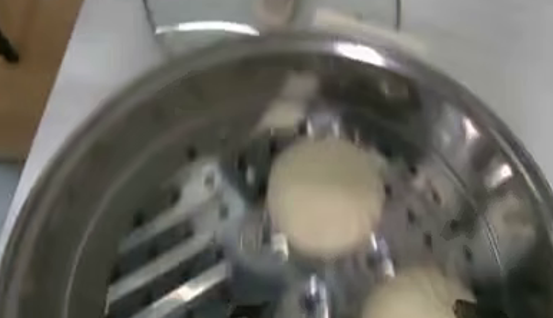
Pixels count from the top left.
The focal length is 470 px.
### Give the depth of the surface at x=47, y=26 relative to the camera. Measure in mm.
Approximately 1385 millimeters

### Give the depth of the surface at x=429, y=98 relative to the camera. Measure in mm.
Approximately 282 millimeters

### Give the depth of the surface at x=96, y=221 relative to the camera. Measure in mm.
Approximately 294 millimeters

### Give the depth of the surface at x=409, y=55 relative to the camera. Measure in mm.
Approximately 278 millimeters

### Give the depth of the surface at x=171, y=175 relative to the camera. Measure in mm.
Approximately 319 millimeters

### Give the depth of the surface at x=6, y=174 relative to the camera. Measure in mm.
Approximately 997 millimeters

